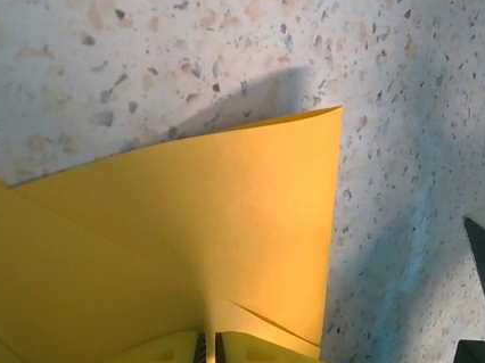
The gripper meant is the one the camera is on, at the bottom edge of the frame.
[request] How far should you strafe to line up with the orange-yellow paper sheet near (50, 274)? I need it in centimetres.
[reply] Looks like 2.4 cm to the left.
